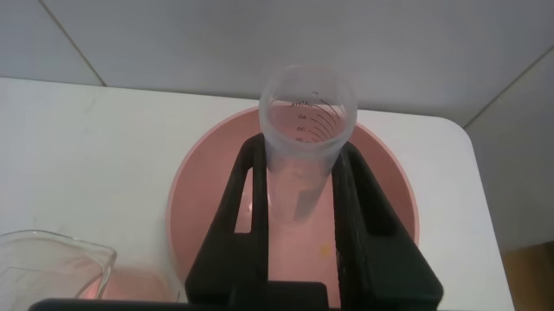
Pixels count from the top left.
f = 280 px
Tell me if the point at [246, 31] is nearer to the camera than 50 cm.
yes

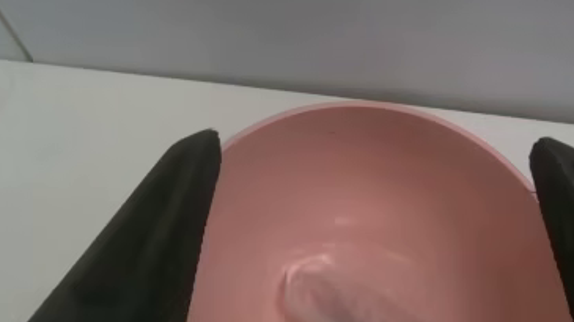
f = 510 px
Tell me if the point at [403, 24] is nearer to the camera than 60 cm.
yes

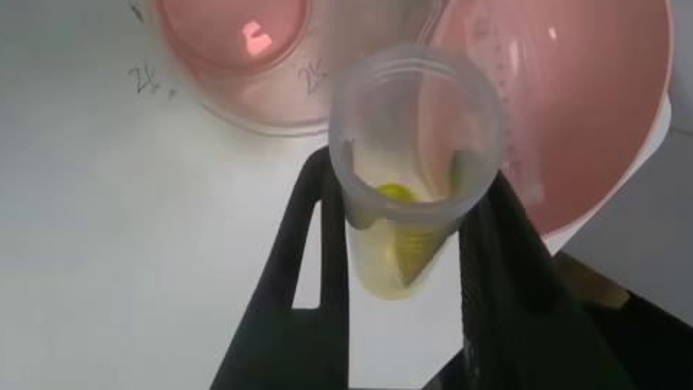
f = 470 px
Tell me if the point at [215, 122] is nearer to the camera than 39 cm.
yes

